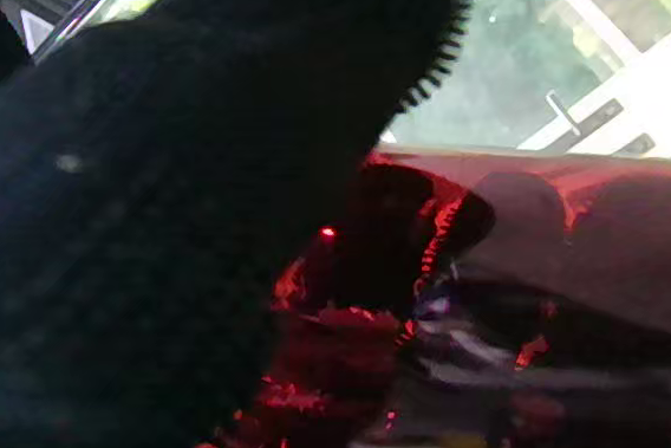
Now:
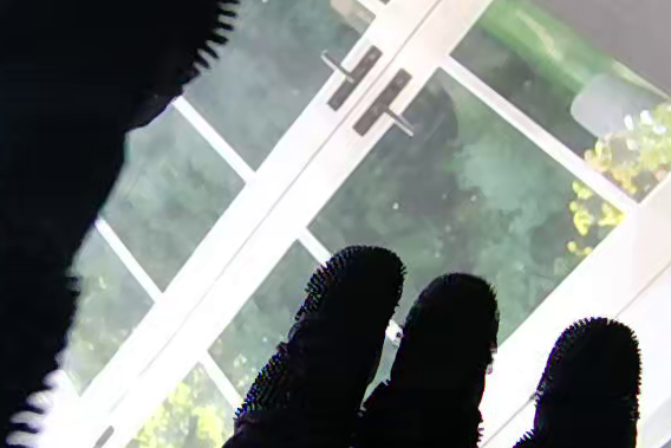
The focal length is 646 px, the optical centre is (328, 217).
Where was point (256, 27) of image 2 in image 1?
[475, 49]
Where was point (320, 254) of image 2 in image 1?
hidden
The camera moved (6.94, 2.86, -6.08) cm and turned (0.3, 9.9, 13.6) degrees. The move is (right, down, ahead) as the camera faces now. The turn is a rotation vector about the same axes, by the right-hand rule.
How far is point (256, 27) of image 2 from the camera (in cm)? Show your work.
In image 1: (475, 49)
Lens distortion: small
Corrected for the turn = (475, 49) rotated by (-0.3, -9.9, -13.6) degrees = (320, 39)
Disparity in x = 320 − 256 = 64 px
Pixels from centre = 320 − 328 = -8 px
Depth = (focal length × move right − pixels from centre × move ahead) / disparity = (646 × 6.94 − (-8) × (-6.08)) / 64 = (4483.24 − 48.64) / 64 = 4434.6 / 64 = 69.3 cm
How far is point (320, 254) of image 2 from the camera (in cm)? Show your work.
In image 1: hidden, so can't triangulate
Depth by eye ≈ 62.7 cm
